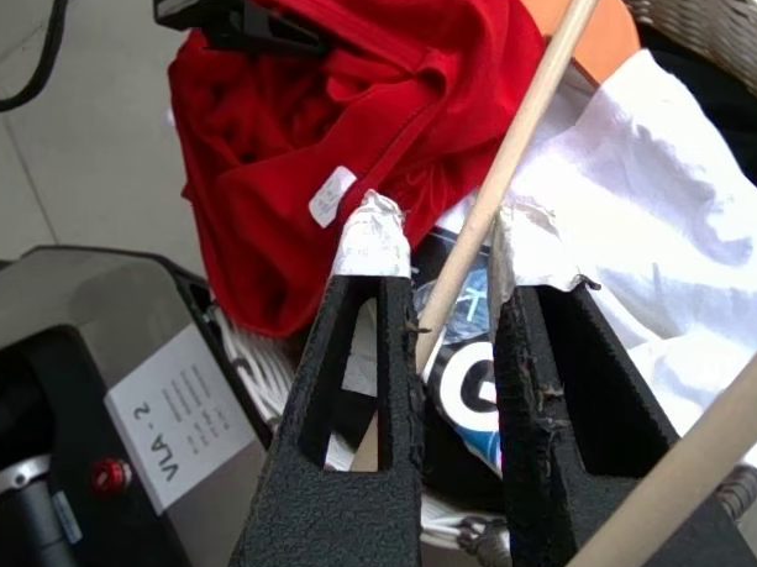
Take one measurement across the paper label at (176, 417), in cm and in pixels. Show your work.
Actual size ≈ 9.7 cm
Edges: (145, 360), (207, 474)
Size in the image = √((207 − 145)² + (474 − 360)²) = 130 px
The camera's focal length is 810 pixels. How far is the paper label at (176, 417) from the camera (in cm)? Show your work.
Distance from the camera = focal length × actual size / size in the image = 810 × 9.7 / 130 = 60.4 cm
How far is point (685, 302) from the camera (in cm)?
36.7
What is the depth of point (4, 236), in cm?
101.6
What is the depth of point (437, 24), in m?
0.400
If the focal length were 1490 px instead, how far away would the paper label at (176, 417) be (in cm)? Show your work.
Distance from the camera = focal length × actual size / size in the image = 1490 × 9.7 / 130 = 111.2 cm
